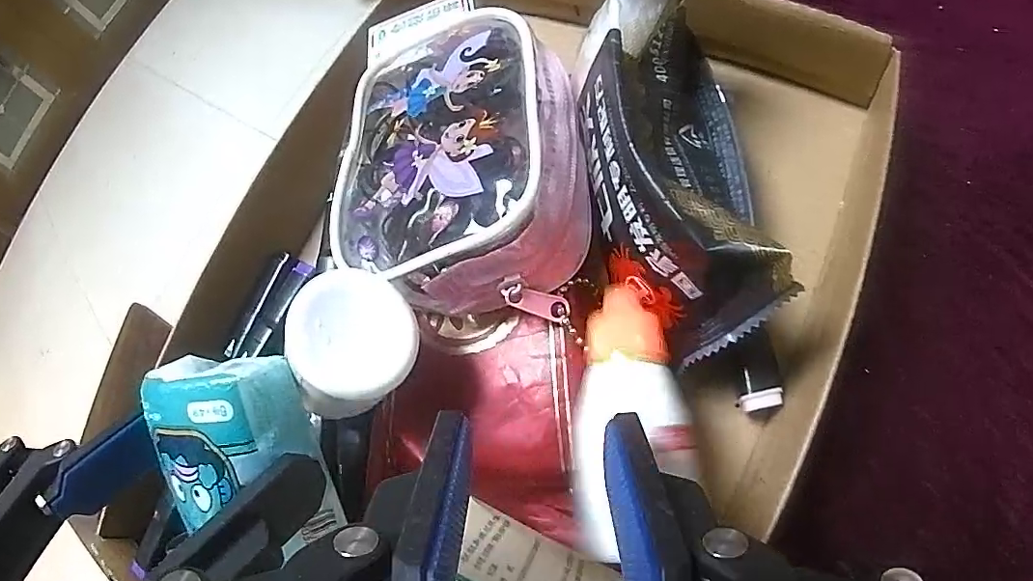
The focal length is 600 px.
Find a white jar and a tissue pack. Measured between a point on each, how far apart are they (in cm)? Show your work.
White jar: at (349, 329), depth ≈ 14.2 cm
Tissue pack: at (214, 440), depth ≈ 12.9 cm
Gap in the image plane ≈ 4.4 cm
Depth gap = 14.2 − 12.9 = 1.3 cm
Distance = √(gap in the image plane² + depth gap²) = √(4.4² + 1.3²) = 4.6 cm
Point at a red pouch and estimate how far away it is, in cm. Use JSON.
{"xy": [514, 401], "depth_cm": 16.6}
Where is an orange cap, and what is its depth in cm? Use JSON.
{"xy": [628, 328], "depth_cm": 15.9}
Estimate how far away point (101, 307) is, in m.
1.57
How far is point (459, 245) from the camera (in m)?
0.15
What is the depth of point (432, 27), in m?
0.22
